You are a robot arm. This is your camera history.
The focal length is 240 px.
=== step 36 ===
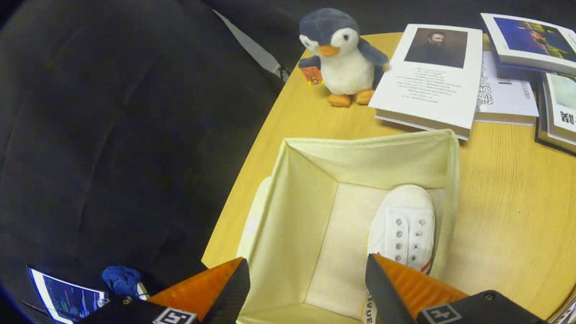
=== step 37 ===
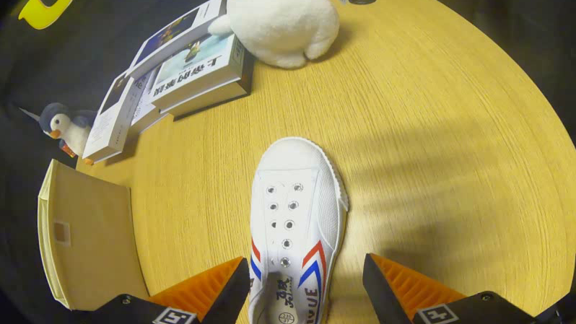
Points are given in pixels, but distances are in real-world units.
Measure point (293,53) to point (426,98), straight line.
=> Approx. 19.5 cm.
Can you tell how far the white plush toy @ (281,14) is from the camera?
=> Approx. 24.0 cm.
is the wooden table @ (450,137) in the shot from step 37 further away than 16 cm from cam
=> Yes.
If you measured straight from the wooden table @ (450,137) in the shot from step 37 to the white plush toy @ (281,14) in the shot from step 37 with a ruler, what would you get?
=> Approx. 26.3 cm.
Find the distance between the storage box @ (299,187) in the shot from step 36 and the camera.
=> Approx. 30.5 cm.
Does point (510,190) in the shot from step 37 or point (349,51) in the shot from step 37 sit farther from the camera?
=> Point (349,51) in the shot from step 37.
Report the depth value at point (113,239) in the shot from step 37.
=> Approx. 30.8 cm.
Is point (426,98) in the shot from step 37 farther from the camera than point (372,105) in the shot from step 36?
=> No.
